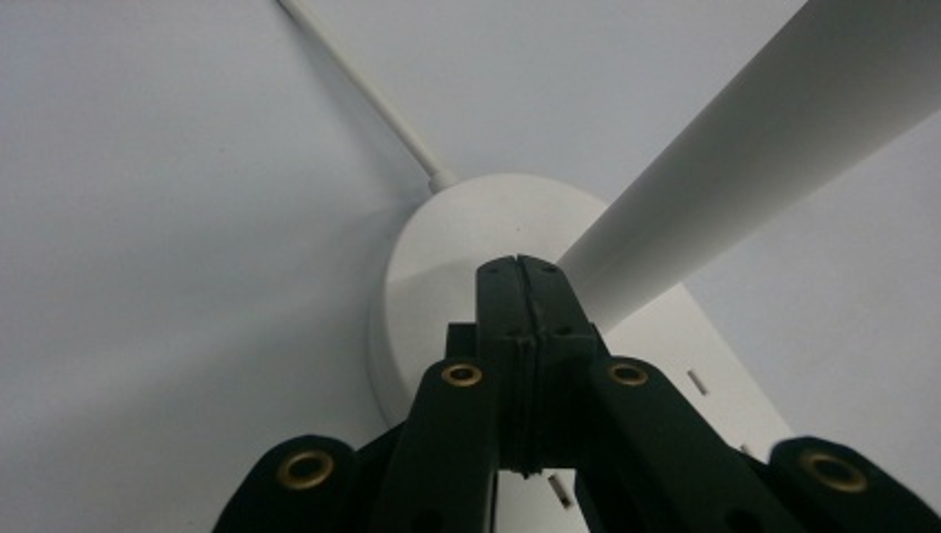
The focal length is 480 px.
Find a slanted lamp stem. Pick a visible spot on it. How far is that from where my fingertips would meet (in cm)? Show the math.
Where the fingertips would meet: at (511, 298), depth ≈ 11.4 cm
Slanted lamp stem: at (753, 143), depth ≈ 7.1 cm
Forward = object depth − fingertip depth = 7.1 − 11.4 = -4.3 cm
Right of the fingertips ≈ 3.2 cm
Down from the fingertips ≈ -2.6 cm
Straight-line distance = √(forward² + right² + down²) = √((-4.3)² + 3.2² + (-2.6)²) = 6.0 cm
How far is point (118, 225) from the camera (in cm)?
13.8
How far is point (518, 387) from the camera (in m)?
0.08
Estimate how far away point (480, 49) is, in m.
0.23
